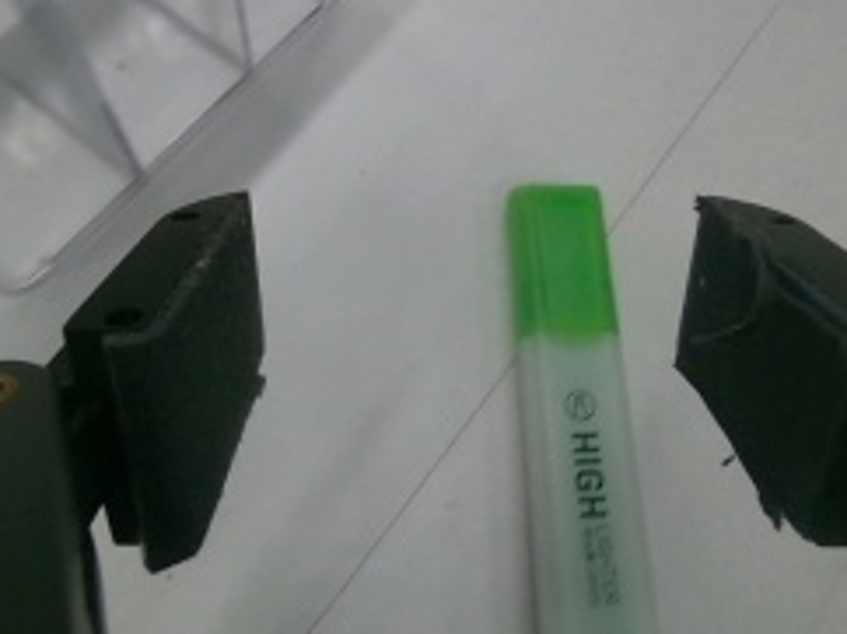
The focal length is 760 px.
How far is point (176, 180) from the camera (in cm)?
19.6
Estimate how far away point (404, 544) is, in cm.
17.4
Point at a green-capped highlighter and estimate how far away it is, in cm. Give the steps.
Position in the image: (589, 565)
Endpoints: (527, 456), (631, 447)
Apparent size = √((631 − 527)² + (456 − 447)²) = 104 px
Real size ≈ 2.4 cm
Depth = focal length × real size ÷ apparent size = 760 × 2.4 ÷ 104 = 17.5 cm
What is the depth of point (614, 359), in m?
0.178
